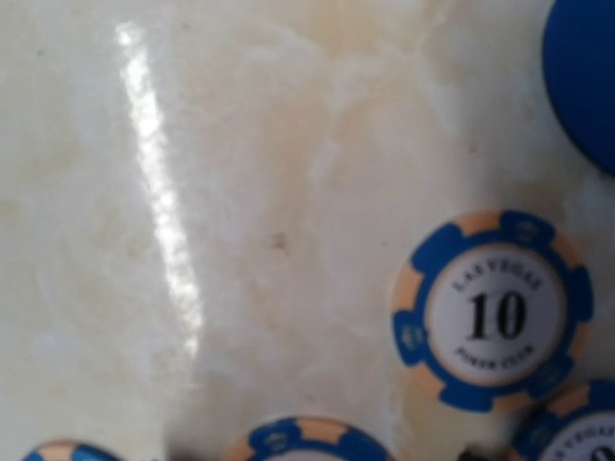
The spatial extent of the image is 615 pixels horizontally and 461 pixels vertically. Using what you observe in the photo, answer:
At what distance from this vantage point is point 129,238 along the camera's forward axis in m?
0.10

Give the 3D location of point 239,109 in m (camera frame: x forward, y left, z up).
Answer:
(0.092, 0.012, 0.023)

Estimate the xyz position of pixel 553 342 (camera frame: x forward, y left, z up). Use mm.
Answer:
(88, -49, -22)

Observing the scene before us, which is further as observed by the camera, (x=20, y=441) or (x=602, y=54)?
(x=20, y=441)

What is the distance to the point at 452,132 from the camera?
0.291 ft

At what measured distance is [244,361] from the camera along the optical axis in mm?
96

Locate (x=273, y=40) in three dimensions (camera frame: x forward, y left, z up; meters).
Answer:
(0.090, 0.006, 0.036)

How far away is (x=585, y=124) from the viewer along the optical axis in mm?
84

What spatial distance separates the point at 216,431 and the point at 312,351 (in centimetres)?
2.7

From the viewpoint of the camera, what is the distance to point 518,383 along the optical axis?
0.292 feet

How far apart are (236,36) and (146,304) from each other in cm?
5.6

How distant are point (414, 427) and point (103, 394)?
0.07m

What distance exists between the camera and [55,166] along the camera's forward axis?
96 millimetres

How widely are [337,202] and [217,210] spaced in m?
0.02

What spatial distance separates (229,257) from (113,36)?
0.167 ft

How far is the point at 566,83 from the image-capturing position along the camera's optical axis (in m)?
0.08

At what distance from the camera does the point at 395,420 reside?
0.309ft

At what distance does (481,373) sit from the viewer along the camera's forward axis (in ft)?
0.30

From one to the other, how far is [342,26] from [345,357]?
64 mm
